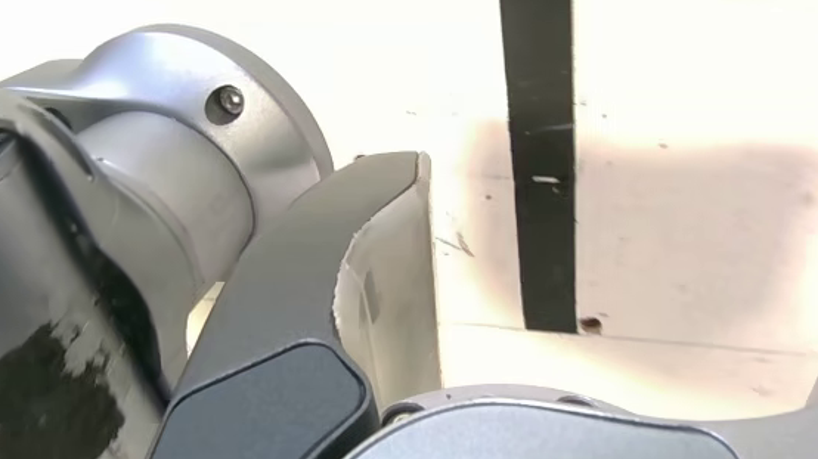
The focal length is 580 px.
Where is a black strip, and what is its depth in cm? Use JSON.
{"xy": [542, 108], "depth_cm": 17.5}
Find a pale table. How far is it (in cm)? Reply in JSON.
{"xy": [724, 34], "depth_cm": 15.1}
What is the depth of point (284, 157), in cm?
19.4
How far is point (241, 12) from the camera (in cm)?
18.4
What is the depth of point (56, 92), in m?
0.186
